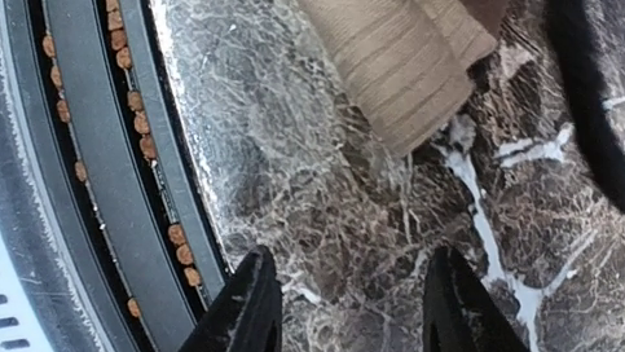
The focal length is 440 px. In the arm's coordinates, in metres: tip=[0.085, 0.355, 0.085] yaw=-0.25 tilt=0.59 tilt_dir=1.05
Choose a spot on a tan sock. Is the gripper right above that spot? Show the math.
Tan sock: pixel (404, 75)
Spot straight below the gripper: (318, 192)
Error right in the image ≈ 0.022 m
Error up in the image ≈ 0.040 m
Image right, in the arm's axes = (cos(yaw), sin(yaw)) = (cos(-0.25), sin(-0.25)) = (0.969, -0.247)
Image up, in the arm's axes = (-sin(yaw), cos(yaw)) = (0.247, 0.969)
Move = error right · image right + error up · image up = 0.022 · (0.969, -0.247) + 0.040 · (0.247, 0.969) = (0.031, 0.033) m
Goal = tip + move = (0.085, 0.355) + (0.031, 0.033) = (0.116, 0.388) m
Distance to move = √(0.031² + 0.033²) = 0.045 m
Lined up (within 0.02 m)? 0.045 ≥ 0.02, so no
